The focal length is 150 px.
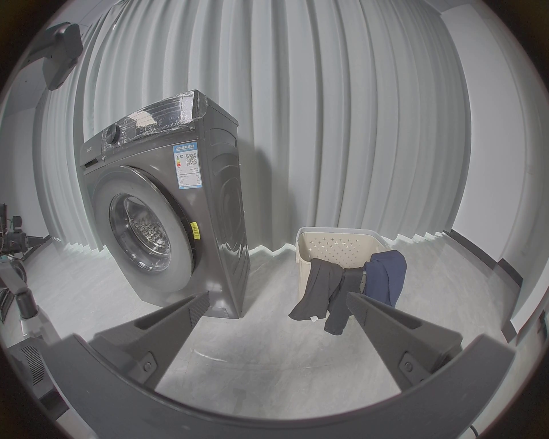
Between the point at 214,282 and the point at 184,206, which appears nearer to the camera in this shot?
the point at 184,206

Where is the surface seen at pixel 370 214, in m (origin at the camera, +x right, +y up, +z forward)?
(0.727, 0.042, 1.018)

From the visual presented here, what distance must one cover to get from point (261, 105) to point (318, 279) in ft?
2.93

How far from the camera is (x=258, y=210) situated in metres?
1.01

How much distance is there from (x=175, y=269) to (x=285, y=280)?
0.59 metres

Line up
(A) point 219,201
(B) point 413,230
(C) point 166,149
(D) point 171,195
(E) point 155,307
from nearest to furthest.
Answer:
1. (C) point 166,149
2. (D) point 171,195
3. (A) point 219,201
4. (E) point 155,307
5. (B) point 413,230

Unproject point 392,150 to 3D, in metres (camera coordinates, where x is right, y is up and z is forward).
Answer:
(0.777, 0.457, 0.776)

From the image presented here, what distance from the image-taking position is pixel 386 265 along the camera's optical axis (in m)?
0.40

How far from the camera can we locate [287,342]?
496mm

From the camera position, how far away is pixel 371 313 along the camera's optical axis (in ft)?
0.24

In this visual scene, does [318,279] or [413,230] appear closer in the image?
[318,279]

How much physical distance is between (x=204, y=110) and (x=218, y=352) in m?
0.80

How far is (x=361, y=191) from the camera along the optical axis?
903 mm

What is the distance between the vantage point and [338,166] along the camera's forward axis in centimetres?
82.7

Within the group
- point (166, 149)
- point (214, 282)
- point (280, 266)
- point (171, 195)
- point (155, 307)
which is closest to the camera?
point (166, 149)

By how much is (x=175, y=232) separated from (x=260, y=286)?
1.906 ft

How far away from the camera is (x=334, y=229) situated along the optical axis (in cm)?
65.7

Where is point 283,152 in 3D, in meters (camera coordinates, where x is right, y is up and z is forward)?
(0.051, 0.400, 0.840)

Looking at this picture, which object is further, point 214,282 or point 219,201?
point 214,282

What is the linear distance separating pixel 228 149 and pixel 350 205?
0.87 metres

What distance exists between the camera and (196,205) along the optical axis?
1.167 feet

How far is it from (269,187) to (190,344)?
89.3 centimetres

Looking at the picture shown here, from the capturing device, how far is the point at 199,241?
0.40 meters
